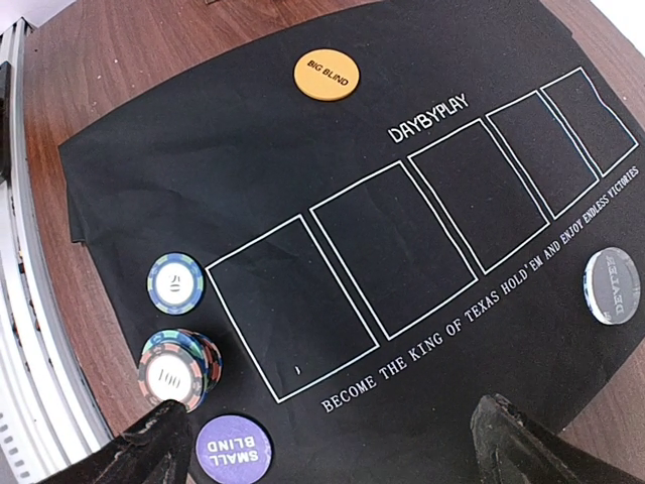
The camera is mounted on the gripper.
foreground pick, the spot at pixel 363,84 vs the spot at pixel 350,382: the spot at pixel 350,382
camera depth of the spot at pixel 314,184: 22.1 cm
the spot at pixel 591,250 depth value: 21.1 cm
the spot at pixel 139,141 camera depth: 22.3 cm
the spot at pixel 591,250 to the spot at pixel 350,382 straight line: 20.7 cm
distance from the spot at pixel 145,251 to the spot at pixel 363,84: 19.7 cm
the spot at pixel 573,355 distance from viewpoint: 19.2 cm
